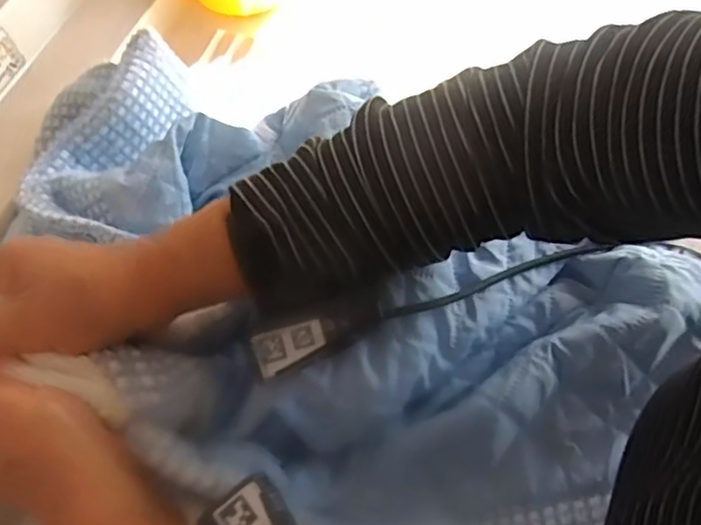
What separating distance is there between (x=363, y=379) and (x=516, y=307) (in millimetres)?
109

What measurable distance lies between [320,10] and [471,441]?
0.606 metres

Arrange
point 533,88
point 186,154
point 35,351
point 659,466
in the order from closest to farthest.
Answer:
point 659,466
point 533,88
point 35,351
point 186,154

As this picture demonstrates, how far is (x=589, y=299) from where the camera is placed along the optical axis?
0.402 meters

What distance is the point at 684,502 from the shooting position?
0.742ft

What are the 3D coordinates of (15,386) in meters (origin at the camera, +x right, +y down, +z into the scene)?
(-0.153, 0.057, 0.293)

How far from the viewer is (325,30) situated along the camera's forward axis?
833 mm

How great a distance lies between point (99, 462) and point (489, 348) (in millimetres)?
224

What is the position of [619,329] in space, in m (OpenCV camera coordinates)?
(0.150, 0.039, 0.362)

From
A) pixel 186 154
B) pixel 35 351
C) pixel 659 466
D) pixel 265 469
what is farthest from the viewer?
pixel 186 154

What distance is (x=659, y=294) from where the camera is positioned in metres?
0.373

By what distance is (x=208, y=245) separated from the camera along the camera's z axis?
0.310 meters

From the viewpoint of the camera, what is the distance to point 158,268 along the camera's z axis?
12.11 inches

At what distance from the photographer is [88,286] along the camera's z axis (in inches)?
11.82

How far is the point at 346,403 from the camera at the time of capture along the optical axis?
346mm

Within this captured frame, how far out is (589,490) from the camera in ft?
1.157

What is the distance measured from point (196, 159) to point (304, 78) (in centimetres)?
47.8

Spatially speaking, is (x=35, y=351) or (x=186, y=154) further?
(x=186, y=154)

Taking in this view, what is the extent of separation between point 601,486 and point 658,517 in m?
0.125

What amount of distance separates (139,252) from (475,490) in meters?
0.228

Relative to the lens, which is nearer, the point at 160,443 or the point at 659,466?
the point at 659,466

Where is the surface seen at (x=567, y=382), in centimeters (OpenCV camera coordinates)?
(12.5, 7.0, 37.1)

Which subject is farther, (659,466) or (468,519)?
(468,519)
